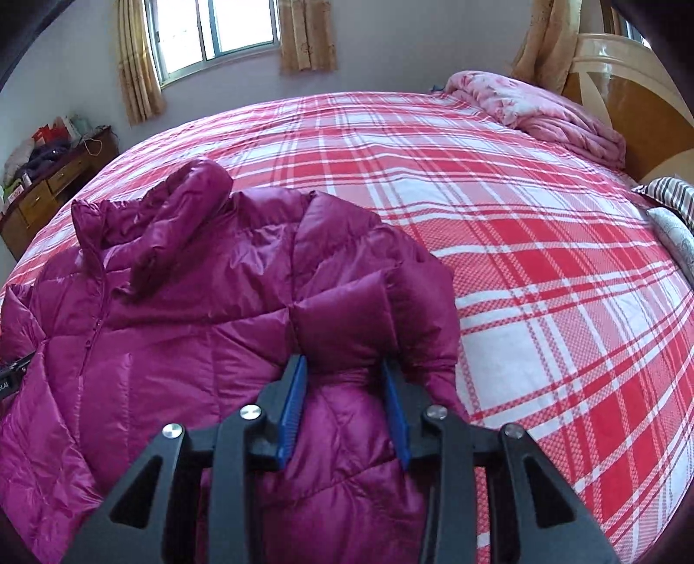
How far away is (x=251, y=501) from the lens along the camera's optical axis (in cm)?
4.5

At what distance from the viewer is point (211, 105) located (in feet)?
4.534

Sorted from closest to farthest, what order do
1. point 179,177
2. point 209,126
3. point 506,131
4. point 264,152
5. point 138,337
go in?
point 138,337 → point 179,177 → point 264,152 → point 506,131 → point 209,126

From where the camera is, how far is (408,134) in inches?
13.89

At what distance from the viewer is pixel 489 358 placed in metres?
0.116

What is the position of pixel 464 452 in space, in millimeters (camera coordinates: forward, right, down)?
(56, 33, 42)

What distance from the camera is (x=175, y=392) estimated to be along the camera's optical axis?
0.100 meters

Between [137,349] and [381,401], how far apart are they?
13.1 cm

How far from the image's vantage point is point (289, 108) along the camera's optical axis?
624 mm

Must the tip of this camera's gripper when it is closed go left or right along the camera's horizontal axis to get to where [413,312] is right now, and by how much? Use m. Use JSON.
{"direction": "right", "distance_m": 0.028}

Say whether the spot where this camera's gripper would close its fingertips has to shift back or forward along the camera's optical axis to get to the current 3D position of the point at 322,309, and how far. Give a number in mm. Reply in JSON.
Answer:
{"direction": "back", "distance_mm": 21}

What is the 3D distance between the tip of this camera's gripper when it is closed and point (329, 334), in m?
0.030

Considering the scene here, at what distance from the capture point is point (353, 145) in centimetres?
31.3

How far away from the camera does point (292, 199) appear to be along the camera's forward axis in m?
0.161

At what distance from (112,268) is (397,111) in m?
0.616

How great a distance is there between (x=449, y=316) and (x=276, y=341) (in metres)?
0.075

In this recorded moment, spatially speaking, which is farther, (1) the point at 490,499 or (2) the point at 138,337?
(2) the point at 138,337

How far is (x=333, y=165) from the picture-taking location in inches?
10.59

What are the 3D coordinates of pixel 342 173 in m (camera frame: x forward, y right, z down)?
(0.251, 0.004, -0.123)

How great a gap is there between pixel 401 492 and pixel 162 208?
0.181m

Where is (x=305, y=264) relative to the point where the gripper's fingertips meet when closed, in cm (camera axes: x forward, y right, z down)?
(0.4, -1.8, -5.2)

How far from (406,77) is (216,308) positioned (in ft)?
6.404

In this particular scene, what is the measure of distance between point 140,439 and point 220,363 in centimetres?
6.3

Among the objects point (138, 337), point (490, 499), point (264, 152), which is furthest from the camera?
point (264, 152)

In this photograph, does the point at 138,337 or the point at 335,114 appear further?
the point at 335,114

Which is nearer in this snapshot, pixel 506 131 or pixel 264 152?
pixel 264 152

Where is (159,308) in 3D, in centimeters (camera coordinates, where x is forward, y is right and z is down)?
(12.3, -10.0, 0.8)
